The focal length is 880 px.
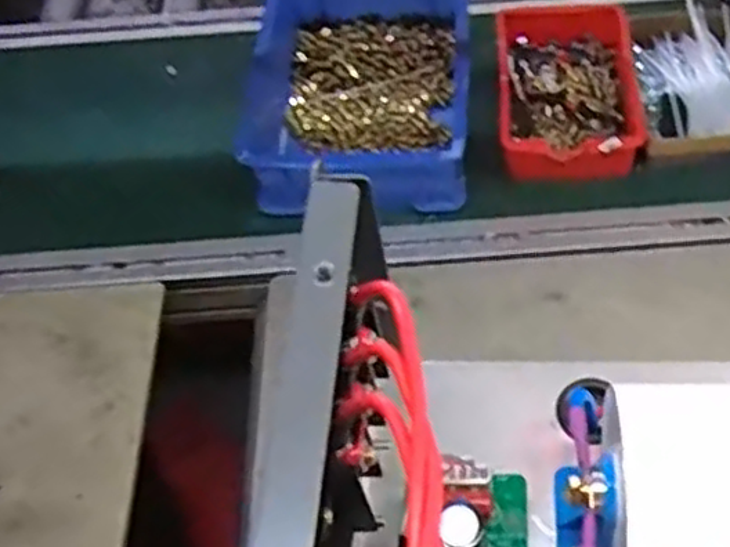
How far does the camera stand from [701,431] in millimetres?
279

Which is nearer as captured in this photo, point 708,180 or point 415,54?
point 708,180

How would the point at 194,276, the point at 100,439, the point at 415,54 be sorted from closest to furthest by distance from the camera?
1. the point at 100,439
2. the point at 194,276
3. the point at 415,54

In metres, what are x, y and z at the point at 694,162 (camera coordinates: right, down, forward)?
(0.320, -0.108, 0.816)

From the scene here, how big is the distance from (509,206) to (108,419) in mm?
411

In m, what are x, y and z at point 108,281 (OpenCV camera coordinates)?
(-0.236, 0.008, 0.865)

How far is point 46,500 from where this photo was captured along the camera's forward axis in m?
0.722

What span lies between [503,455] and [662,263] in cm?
48.0

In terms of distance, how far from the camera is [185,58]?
1.026 meters

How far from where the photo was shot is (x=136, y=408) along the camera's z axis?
0.776 metres

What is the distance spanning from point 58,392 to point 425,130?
0.421 m

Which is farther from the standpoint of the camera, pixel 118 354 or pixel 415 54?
pixel 415 54

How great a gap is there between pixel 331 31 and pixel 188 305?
341mm

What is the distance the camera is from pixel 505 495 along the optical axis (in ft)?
1.060

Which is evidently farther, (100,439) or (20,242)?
(20,242)

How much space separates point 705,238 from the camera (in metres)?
0.790

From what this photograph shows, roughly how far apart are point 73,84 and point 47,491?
21.48 inches

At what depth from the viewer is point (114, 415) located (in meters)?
0.779

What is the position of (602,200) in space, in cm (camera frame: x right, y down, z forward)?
(23.5, -7.1, 83.8)

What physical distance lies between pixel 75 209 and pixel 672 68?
621 mm

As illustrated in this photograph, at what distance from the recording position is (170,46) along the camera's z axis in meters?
1.046

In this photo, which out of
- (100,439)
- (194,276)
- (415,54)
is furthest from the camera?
(415,54)

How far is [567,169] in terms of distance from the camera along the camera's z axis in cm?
80.6
